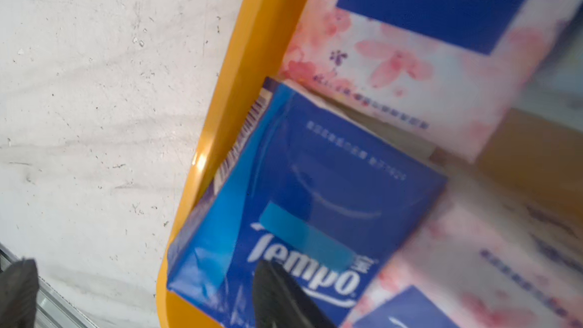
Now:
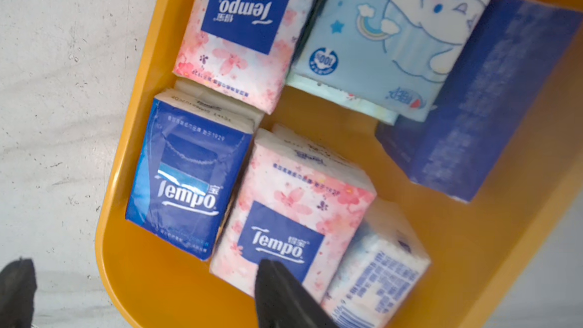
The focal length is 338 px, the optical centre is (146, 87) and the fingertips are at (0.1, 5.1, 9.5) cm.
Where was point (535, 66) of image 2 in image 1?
out of view
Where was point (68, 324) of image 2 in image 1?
out of view
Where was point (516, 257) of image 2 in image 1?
out of view
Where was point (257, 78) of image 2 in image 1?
[454, 99]
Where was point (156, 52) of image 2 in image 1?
[252, 38]
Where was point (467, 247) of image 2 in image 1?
out of view
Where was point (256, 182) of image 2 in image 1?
[428, 260]
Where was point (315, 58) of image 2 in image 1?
out of view
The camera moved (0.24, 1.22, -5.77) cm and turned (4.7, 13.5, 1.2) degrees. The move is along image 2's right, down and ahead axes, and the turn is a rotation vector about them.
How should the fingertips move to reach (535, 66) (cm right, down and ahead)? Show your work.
Same point in image 1: out of view, so can't triangulate
Estimated depth ≈ 12.1 cm
Right of the camera = (x - centre x) · depth / focal length = (535 - 146) · 12.1 / 338 = 13.9 cm
Down from the camera = (y - centre y) · depth / focal length = (66 - 87) · 12.1 / 338 = -0.8 cm
Offset = (right, down, depth) - fingertips = (13.9, -0.8, 12.1) - (0.1, 5.1, 9.5) = (13.8, -5.9, 2.6) cm
Would closing now pinch that exact spot? no
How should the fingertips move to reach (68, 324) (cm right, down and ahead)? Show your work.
Same point in image 1: out of view, so can't triangulate
Estimated depth ≈ 30.4 cm
Right of the camera ≈ -6.9 cm
Down from the camera ≈ 19.9 cm
Offset = (right, down, depth) - fingertips = (-6.9, 19.9, 30.4) - (0.1, 5.1, 9.5) = (-7.0, 14.8, 20.9) cm
Would closing now pinch that exact spot? no
